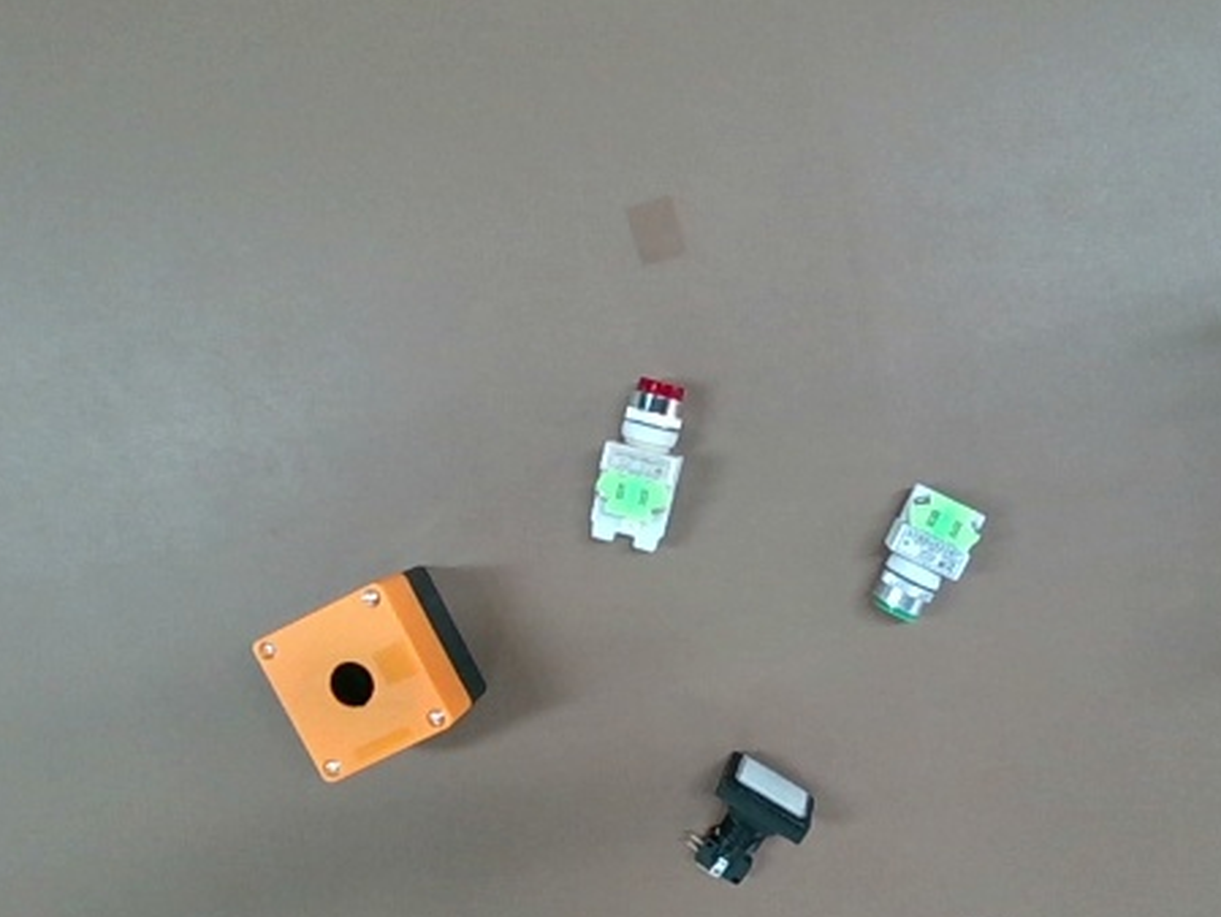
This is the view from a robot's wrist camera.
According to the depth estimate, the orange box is 49.4 cm from the camera.
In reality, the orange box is 8.8 cm wide.
